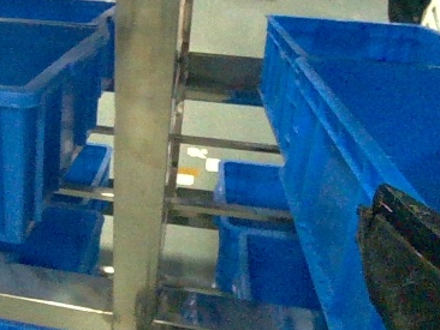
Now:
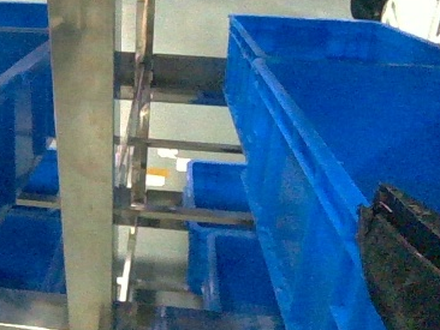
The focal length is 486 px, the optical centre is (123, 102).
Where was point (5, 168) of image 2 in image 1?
[51, 156]
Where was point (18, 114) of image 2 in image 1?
[64, 105]
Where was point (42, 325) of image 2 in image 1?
[85, 305]
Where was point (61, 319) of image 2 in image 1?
[105, 301]
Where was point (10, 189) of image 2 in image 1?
[54, 176]
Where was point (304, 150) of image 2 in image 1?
[350, 146]
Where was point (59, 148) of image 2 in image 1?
[116, 132]
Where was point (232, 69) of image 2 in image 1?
[269, 68]
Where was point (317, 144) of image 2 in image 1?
[365, 139]
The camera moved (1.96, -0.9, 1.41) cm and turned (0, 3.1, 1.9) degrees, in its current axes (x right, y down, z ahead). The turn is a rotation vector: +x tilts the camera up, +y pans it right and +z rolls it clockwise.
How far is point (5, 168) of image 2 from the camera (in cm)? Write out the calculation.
Same point in image 1: (51, 156)
Lens distortion: small
Corrected for the turn = (51, 156) rotated by (0, -3.1, -1.9) degrees = (26, 159)
Parallax in x = 26 − 5 = 21 px
Pixels from centre = 26 − 123 = -97 px
Depth = (focal length × move right − pixels from centre × move ahead) / parallax = (486 × 1.96 − (-97) × 1.41) / 21 = (952.56 − (-136.77)) / 21 = 1089.33 / 21 = 51.9 cm
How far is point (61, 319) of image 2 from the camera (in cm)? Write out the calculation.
Same point in image 1: (105, 301)
Lens distortion: small
Corrected for the turn = (105, 301) rotated by (0, -3.1, -1.9) degrees = (85, 303)
Parallax in x = 85 − 61 = 24 px
Pixels from centre = 85 − 123 = -38 px
Depth = (focal length × move right − pixels from centre × move ahead) / parallax = (486 × 1.96 − (-38) × 1.41) / 24 = (952.56 − (-53.58)) / 24 = 1006.14 / 24 = 41.9 cm
